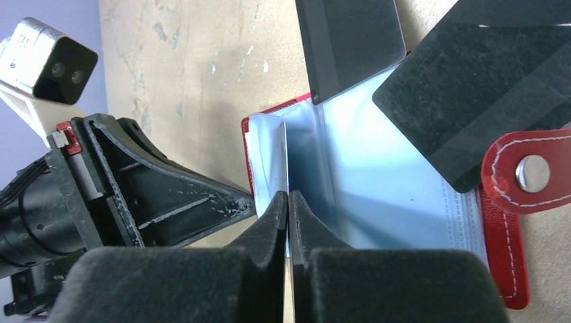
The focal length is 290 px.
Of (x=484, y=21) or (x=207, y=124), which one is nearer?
(x=484, y=21)

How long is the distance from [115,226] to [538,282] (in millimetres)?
214

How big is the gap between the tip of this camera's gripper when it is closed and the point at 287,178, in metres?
0.020

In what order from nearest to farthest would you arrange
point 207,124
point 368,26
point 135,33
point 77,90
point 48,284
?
point 368,26
point 77,90
point 207,124
point 48,284
point 135,33

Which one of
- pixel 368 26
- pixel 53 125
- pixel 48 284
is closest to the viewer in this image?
pixel 368 26

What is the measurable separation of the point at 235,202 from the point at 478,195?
14.7 cm

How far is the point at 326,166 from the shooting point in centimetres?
16.4

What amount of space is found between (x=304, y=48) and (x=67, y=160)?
0.505ft

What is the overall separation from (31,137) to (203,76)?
1.599 ft

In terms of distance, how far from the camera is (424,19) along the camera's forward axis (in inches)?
4.68

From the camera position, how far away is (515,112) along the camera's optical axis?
94 millimetres

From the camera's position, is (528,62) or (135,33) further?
(135,33)

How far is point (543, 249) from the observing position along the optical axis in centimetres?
10.1

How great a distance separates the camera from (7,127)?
1.669 feet

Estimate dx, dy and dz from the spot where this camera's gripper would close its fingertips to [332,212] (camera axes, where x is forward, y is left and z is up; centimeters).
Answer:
(1.4, -2.5, -1.1)

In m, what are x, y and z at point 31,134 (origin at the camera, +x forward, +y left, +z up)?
(0.533, 0.479, 0.058)

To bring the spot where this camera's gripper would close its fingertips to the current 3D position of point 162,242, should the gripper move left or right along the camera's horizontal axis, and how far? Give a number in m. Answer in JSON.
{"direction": "left", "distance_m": 0.085}

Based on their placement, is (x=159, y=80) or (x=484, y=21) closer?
(x=484, y=21)

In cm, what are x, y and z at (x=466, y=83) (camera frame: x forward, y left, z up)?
(10.2, -6.2, 2.9)

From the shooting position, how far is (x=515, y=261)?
0.343ft

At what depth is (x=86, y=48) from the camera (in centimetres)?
19.4

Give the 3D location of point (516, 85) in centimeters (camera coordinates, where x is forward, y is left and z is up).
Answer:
(9.3, -7.3, 2.6)

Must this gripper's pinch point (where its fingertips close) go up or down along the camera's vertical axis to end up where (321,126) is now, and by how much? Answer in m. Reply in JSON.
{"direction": "up", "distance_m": 0.038}

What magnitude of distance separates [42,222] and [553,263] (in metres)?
0.256

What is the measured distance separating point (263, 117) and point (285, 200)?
70 millimetres

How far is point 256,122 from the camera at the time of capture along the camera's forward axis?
18.2 centimetres

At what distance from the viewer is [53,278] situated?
1.060 feet
